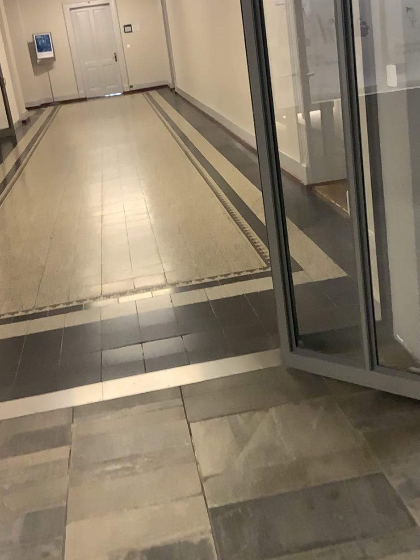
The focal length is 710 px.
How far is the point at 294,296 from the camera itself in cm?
373

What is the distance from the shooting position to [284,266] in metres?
3.16

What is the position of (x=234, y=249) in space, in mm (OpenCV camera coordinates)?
(158, -201, 4658)

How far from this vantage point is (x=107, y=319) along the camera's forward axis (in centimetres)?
387

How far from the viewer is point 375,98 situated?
8.88 ft

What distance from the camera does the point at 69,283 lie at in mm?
4452

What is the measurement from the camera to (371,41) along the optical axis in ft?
8.67

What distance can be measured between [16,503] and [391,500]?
4.03 feet

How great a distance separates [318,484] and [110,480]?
707 mm

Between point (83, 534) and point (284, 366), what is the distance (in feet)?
3.79

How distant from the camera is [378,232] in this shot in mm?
3089

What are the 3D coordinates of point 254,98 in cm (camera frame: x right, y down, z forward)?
(18, -71, 277)

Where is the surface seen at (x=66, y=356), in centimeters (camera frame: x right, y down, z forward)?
(-70, 37, 350)

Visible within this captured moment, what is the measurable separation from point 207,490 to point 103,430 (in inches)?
23.2

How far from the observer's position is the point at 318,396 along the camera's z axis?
287 cm

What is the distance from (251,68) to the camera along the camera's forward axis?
2739mm
